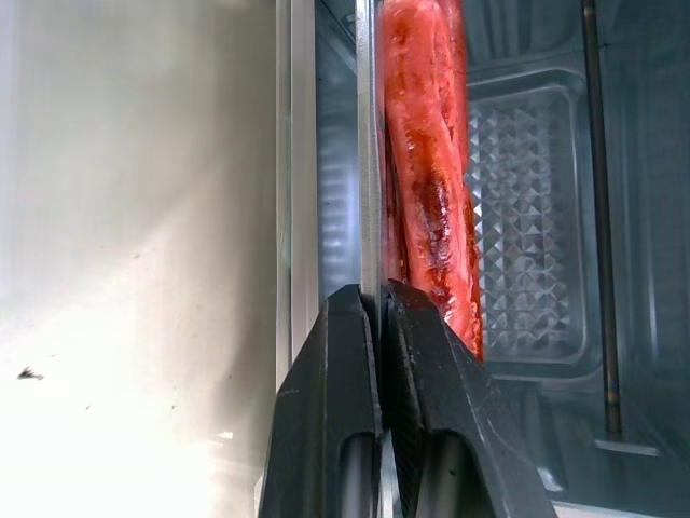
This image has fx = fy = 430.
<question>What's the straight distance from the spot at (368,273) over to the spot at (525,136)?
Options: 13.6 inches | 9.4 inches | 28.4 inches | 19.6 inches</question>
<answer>9.4 inches</answer>
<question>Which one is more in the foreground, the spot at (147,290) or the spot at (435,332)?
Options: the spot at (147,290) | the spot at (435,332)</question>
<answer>the spot at (435,332)</answer>
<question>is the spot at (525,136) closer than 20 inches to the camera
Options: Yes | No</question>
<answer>Yes</answer>
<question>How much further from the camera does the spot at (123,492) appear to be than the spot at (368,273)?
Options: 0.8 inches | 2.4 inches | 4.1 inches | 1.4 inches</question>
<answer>2.4 inches</answer>
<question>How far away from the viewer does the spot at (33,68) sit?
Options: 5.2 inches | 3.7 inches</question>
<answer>5.2 inches</answer>
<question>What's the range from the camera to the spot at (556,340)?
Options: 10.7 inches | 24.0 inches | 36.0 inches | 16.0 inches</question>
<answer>10.7 inches</answer>
